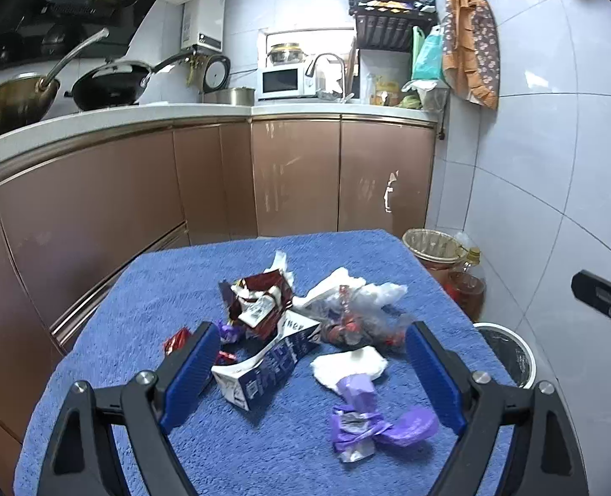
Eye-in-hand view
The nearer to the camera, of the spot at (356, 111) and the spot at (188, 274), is the spot at (188, 274).
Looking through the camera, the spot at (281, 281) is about 0.310 metres away.
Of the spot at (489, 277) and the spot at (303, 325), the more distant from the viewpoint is the spot at (489, 277).
